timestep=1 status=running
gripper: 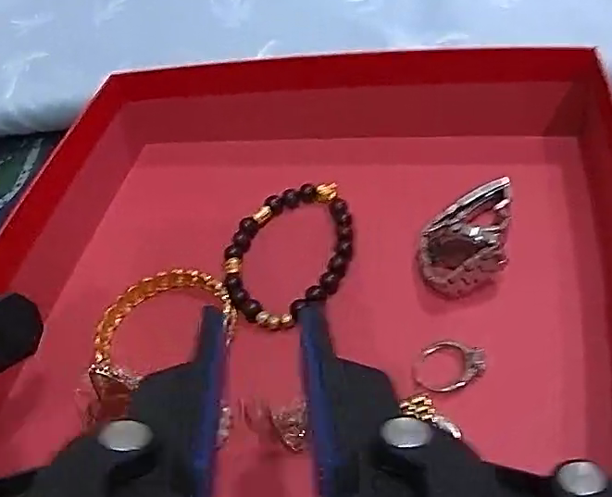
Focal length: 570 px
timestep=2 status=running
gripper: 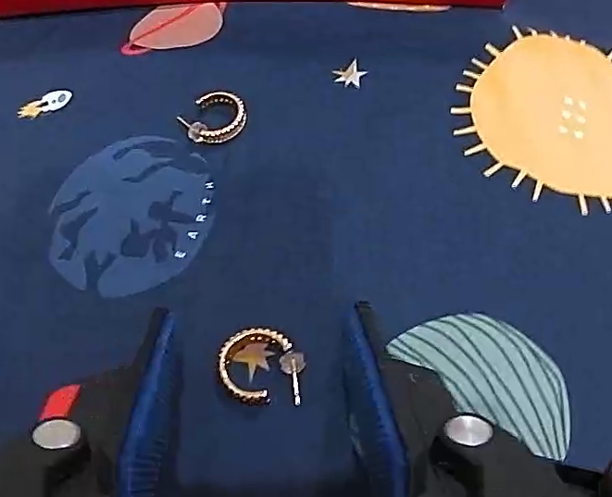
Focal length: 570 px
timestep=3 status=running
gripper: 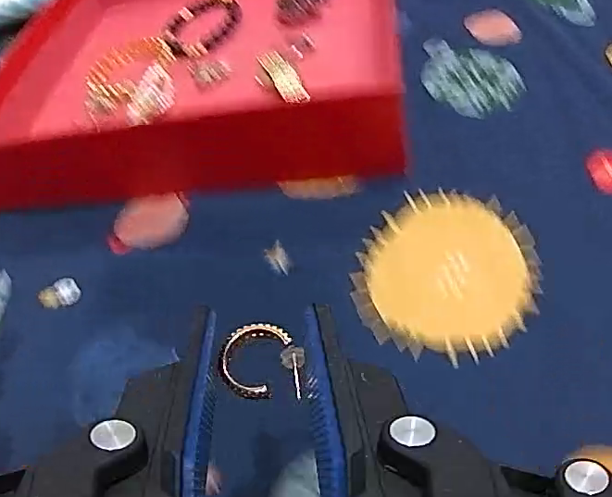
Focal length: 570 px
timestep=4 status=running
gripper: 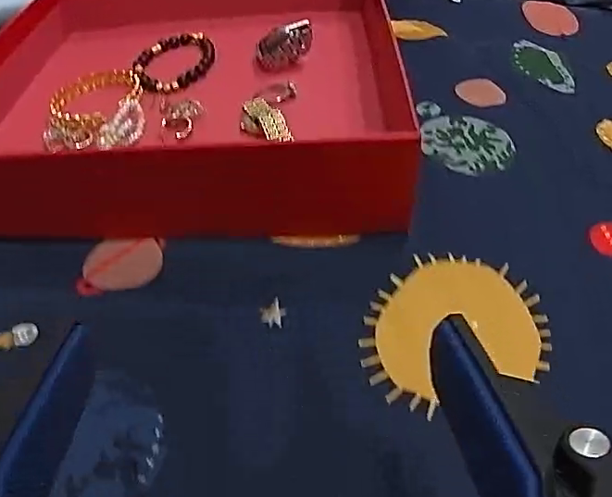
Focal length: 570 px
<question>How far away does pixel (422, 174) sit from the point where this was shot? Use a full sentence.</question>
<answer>The camera is separated from pixel (422, 174) by 27 centimeters.</answer>
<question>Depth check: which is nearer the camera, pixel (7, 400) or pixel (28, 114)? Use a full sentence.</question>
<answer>Between pixel (7, 400) and pixel (28, 114), the one closer to the camera is pixel (7, 400).</answer>
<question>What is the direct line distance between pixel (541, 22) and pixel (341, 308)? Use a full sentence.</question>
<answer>The straight-line distance between pixel (541, 22) and pixel (341, 308) is 30 centimeters.</answer>
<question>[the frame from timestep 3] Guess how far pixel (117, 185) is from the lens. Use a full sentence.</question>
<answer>From where the picture was taken, pixel (117, 185) is about 27 centimeters away.</answer>
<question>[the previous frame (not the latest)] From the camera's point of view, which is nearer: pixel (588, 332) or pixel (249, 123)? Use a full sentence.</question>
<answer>Comparing pixel (588, 332) with pixel (249, 123), the nearer to the camera is pixel (588, 332).</answer>
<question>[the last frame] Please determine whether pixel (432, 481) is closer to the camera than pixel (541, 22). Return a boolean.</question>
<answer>True</answer>
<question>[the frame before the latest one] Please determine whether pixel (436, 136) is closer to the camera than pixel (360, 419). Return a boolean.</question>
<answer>False</answer>
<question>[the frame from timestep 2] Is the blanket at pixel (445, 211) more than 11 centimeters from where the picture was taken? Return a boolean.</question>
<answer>True</answer>
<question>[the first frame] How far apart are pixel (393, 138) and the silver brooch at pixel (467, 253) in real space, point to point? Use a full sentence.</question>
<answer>The distance separating pixel (393, 138) and the silver brooch at pixel (467, 253) is roughly 9 centimeters.</answer>
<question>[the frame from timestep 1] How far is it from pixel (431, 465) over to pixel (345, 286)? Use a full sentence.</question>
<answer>The segment joining pixel (431, 465) and pixel (345, 286) has a length of 15 centimeters.</answer>
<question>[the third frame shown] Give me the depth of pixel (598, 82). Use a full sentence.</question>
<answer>Measured from the camera, pixel (598, 82) is 26 centimeters away.</answer>
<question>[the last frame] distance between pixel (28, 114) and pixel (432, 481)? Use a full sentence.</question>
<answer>A straight line from pixel (28, 114) to pixel (432, 481) would be 31 centimeters long.</answer>
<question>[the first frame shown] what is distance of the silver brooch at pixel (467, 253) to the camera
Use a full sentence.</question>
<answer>The distance between the camera and the silver brooch at pixel (467, 253) comes out to 20 centimeters.</answer>
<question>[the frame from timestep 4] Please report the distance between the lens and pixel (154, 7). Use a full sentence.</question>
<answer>The estimated depth of pixel (154, 7) from the camera is 40 centimeters.</answer>
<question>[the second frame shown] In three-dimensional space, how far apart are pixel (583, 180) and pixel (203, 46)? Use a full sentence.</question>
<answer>From pixel (583, 180) to pixel (203, 46) it is 13 centimeters.</answer>
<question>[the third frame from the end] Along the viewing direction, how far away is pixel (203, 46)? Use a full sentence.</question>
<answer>The camera is separated from pixel (203, 46) by 19 centimeters.</answer>
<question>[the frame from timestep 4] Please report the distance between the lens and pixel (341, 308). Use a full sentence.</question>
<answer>The scene depth at pixel (341, 308) is 22 centimeters.</answer>
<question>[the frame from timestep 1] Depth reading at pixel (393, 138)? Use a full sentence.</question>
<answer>The camera is separated from pixel (393, 138) by 27 centimeters.</answer>
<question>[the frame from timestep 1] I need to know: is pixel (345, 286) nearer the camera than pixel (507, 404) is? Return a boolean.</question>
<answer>False</answer>
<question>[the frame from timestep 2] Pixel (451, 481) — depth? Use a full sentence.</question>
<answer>The estimated depth of pixel (451, 481) from the camera is 8 centimeters.</answer>
